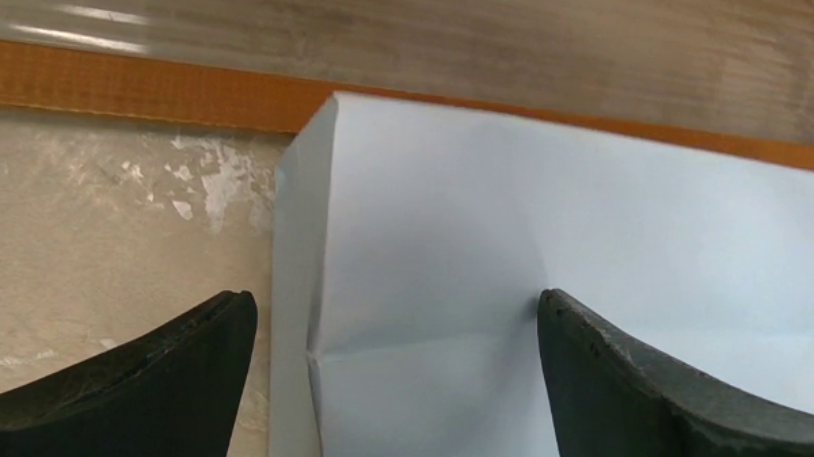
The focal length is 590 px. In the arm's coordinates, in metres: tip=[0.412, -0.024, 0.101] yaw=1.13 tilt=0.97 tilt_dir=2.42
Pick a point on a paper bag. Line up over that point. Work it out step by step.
Paper bag: at (452, 209)
Going straight down, the gripper lands at: (394, 300)
Error right in the picture ≈ 0.007 m
Error up in the picture ≈ 0.022 m
Picture right, in the arm's axes = (cos(yaw), sin(yaw)) = (cos(1.13), sin(1.13)) = (0.427, 0.904)
Picture up, in the arm's axes = (-sin(yaw), cos(yaw)) = (-0.904, 0.427)
Move = error right · picture right + error up · picture up = 0.007 · (0.427, 0.904) + 0.022 · (-0.904, 0.427) = (-0.017, 0.016) m
Goal = tip + move = (0.412, -0.024) + (-0.017, 0.016) = (0.395, -0.008) m
Distance to move = √((-0.017)² + 0.016²) = 0.023 m
Lined up before the move (within 0.02 m)? 0.023 ≥ 0.02, so no
